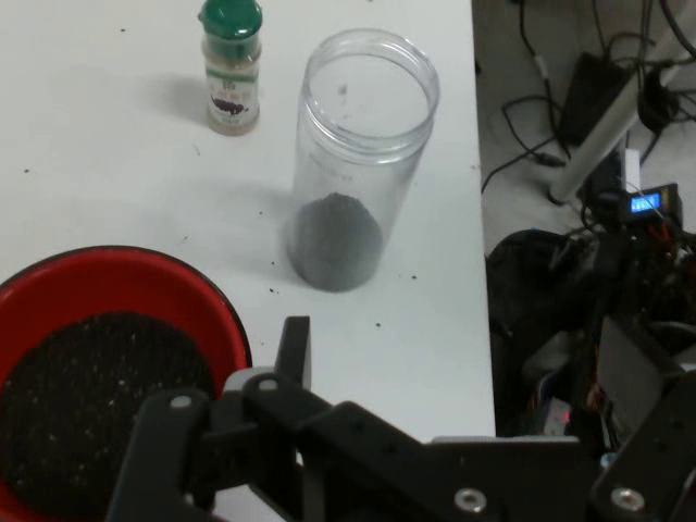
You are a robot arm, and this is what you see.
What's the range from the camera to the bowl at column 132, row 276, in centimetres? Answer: about 38.3 cm
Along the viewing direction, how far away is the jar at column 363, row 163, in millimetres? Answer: about 304 mm
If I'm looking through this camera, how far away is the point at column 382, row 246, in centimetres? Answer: about 40.9 cm
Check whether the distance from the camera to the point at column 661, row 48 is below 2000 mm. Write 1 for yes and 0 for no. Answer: 1
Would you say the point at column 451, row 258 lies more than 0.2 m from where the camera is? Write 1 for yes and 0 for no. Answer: 1
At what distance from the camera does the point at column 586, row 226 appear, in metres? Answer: about 1.112 m
